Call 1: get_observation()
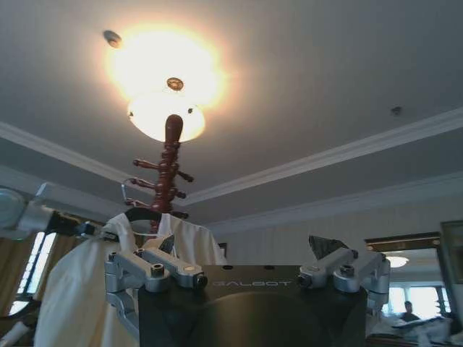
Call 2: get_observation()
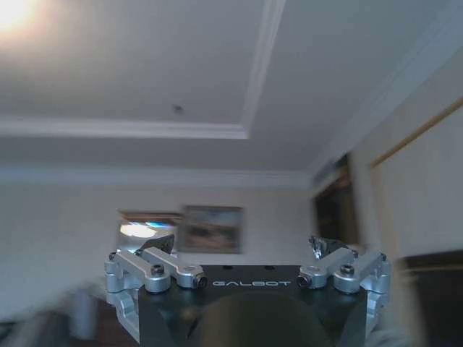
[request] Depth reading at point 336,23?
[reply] 1.72 meters
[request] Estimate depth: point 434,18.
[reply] 1.68 meters
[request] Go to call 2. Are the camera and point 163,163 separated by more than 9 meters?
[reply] no
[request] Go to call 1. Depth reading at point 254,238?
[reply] 4.64 meters
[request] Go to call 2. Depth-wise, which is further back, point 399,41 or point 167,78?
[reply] point 167,78
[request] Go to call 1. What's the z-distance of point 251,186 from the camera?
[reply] 3.69 meters
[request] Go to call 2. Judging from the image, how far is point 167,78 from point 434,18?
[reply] 1.88 meters
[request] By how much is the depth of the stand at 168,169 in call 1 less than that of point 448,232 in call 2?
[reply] 0.47 meters
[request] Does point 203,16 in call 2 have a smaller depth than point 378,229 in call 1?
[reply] yes
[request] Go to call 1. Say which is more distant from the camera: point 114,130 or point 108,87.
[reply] point 114,130
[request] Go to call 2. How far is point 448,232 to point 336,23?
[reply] 1.41 meters
